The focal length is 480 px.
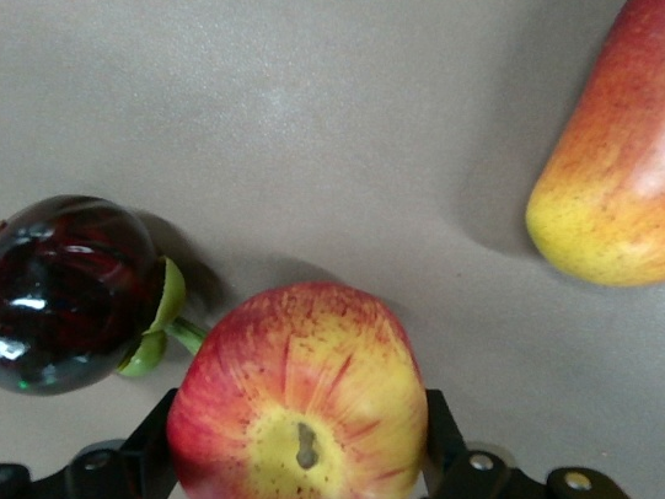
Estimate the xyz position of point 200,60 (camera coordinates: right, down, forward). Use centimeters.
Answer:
(-4.7, -6.7, 16.7)

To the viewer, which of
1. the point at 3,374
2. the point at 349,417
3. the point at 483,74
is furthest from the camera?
the point at 483,74

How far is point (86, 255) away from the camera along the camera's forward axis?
0.429ft

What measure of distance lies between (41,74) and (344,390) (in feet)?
0.517

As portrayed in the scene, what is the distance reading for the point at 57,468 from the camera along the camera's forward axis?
0.190 metres

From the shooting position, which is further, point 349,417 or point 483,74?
point 483,74

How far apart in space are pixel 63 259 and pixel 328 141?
0.301ft

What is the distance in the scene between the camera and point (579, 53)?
161 mm

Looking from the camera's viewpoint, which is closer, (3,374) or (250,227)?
(3,374)

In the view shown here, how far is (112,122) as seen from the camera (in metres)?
0.172

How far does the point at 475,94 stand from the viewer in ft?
0.538

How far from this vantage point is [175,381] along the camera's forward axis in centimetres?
18.3

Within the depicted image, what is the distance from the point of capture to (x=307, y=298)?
124mm

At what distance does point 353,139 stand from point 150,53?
0.258 feet

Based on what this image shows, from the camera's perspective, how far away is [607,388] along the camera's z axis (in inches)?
6.92

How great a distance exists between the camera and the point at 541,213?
0.454ft

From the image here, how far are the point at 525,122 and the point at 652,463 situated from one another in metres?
0.137

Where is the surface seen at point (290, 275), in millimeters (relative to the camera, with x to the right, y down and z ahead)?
(-15, 10, 176)

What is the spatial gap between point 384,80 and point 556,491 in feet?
0.430

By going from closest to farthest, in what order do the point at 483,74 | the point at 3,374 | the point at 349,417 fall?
the point at 349,417 → the point at 3,374 → the point at 483,74

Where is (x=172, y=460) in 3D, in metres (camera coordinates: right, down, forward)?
(-0.042, 0.055, 0.125)

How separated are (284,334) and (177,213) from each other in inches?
3.31

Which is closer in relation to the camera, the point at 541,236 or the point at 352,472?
the point at 352,472
